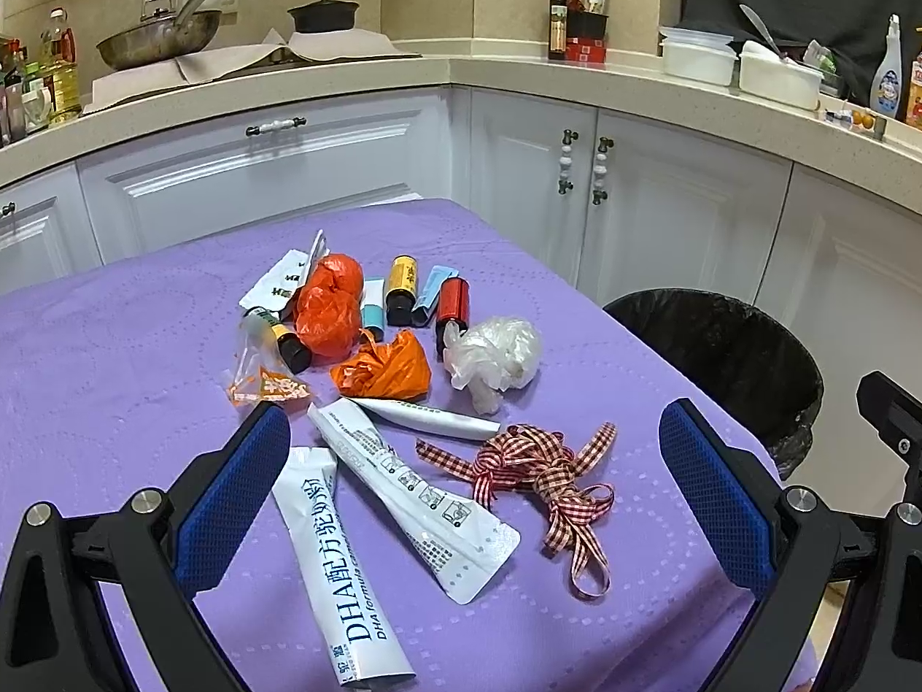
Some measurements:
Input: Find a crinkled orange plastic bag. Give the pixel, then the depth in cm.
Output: (x=387, y=371), 25.8 centimeters
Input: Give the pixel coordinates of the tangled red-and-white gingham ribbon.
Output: (x=540, y=473)
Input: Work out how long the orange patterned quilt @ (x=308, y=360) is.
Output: I can't spot any orange patterned quilt.
